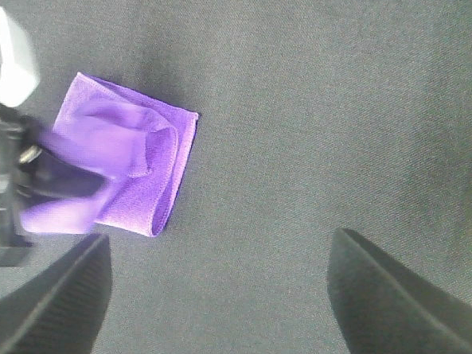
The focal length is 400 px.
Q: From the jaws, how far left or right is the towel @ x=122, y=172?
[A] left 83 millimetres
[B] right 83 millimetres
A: [A]
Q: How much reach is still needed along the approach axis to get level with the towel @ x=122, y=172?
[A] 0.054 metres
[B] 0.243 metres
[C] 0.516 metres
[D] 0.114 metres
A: [B]
